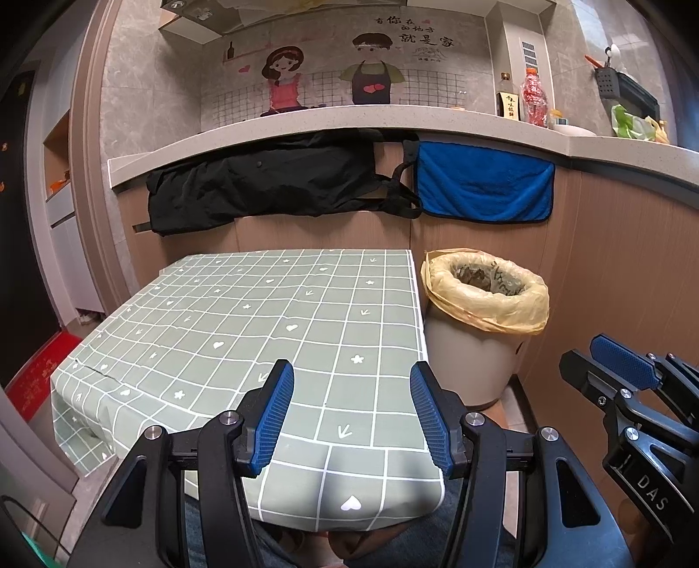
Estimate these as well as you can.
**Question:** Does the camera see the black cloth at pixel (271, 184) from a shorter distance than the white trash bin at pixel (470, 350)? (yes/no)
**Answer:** No

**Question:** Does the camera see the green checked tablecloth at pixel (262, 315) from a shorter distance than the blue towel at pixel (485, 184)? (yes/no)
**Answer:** Yes

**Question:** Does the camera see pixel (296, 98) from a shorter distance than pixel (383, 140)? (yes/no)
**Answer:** No

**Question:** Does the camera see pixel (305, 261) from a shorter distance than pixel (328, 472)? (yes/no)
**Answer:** No

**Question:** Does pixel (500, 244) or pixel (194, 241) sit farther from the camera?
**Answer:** Pixel (194, 241)

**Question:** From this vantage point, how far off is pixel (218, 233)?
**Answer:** 26.0 inches

